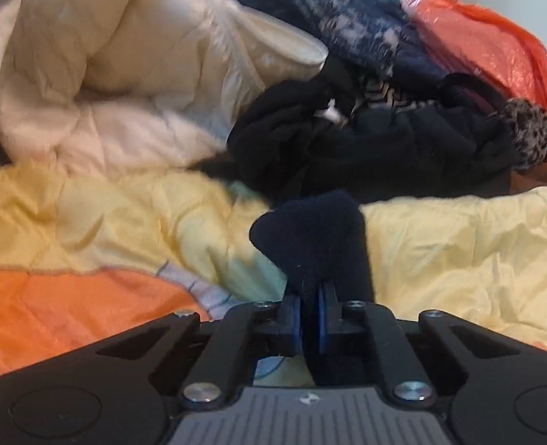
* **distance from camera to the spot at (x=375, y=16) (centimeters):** 48
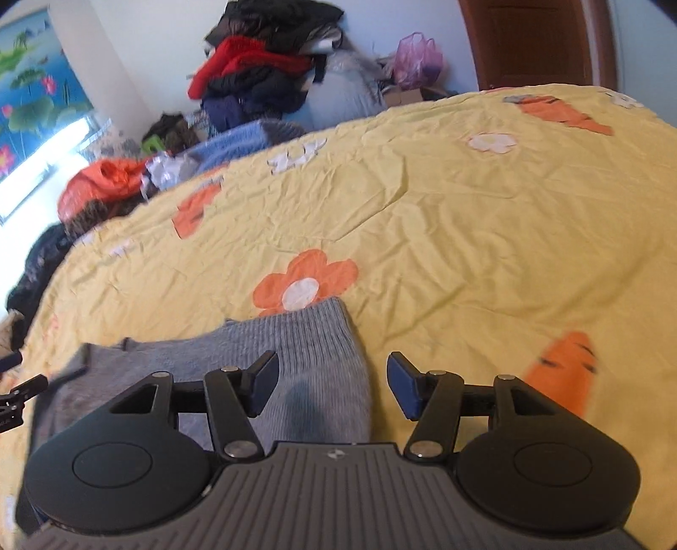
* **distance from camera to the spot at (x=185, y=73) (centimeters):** 194
